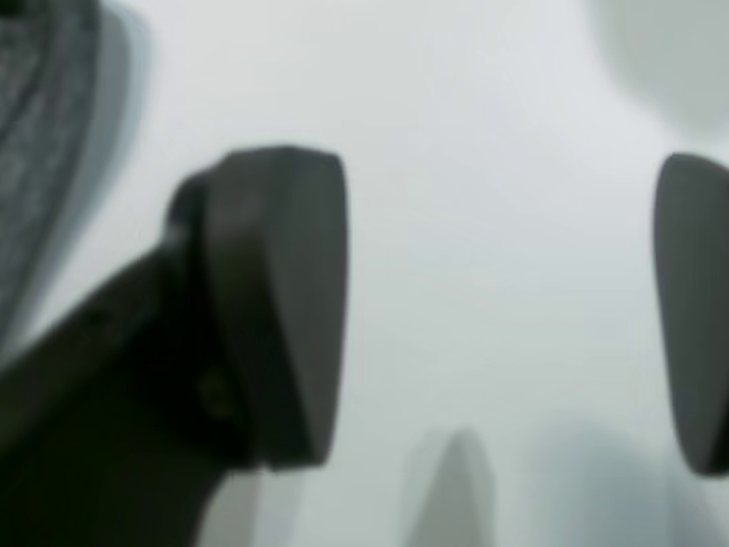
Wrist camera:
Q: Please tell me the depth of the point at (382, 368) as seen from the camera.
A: 17.1 cm
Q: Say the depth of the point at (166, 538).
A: 8.4 cm
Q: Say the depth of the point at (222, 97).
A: 18.4 cm
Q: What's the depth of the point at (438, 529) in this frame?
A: 16.4 cm
